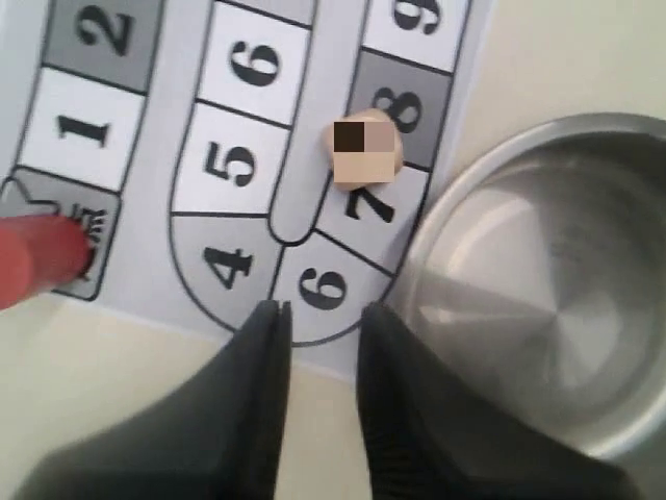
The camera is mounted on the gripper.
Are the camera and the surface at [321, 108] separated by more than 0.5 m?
No.
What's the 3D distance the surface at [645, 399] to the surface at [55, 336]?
Approximately 0.285 m.
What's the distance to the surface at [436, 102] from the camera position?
Approximately 0.243 m.
